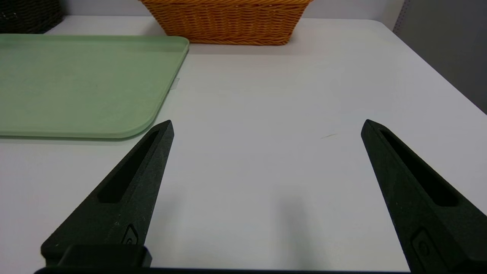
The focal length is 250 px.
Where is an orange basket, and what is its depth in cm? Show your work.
Location: (236, 22)
Edges: (158, 22), (297, 22)
Size in pixels = 297 - 158 = 139 px
True size ≈ 23.9 cm
Distance = focal length × true size / size in pixels = 250 × 23.9 / 139 = 43.0 cm
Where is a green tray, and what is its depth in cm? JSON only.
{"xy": [85, 84], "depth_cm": 34.1}
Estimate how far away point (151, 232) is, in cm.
19.0
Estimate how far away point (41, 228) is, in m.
0.191
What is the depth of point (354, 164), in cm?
24.2
